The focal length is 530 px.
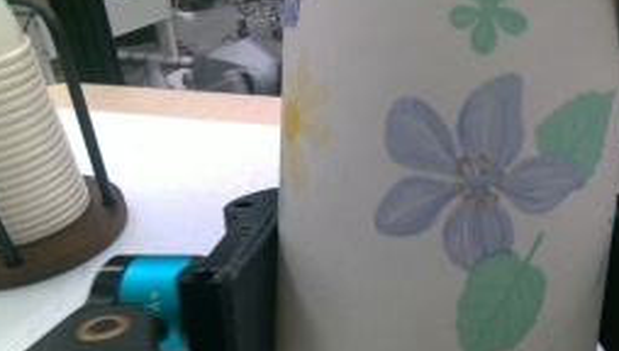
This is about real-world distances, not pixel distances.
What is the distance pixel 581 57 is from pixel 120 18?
294.0 centimetres

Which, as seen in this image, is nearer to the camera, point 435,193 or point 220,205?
point 435,193

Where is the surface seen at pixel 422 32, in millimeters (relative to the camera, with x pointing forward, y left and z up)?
(66, -14, 18)

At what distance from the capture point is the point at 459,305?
7.1cm

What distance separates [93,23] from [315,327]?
165.7cm

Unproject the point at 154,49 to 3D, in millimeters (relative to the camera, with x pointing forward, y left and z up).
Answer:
(3035, 806, 660)

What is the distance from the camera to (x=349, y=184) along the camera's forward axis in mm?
74

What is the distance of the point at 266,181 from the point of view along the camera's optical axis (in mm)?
388

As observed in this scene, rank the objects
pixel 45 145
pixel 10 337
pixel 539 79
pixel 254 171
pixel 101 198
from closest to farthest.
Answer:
1. pixel 539 79
2. pixel 10 337
3. pixel 45 145
4. pixel 101 198
5. pixel 254 171

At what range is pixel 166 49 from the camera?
115.73 inches

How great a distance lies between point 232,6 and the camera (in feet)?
11.932

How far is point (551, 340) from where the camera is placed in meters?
0.074

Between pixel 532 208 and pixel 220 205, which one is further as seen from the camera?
pixel 220 205

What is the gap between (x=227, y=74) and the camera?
2050 millimetres

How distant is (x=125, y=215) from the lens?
349mm

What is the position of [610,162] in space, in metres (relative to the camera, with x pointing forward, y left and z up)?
(0.072, -0.044, 0.002)

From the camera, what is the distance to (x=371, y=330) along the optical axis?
0.075 meters

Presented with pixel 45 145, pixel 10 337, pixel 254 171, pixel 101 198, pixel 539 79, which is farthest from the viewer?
pixel 254 171

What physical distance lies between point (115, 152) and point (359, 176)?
0.401 m

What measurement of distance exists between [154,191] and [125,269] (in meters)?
0.305

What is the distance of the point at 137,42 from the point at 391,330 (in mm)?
3178

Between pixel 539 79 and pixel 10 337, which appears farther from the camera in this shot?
pixel 10 337

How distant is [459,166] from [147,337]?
0.046 m
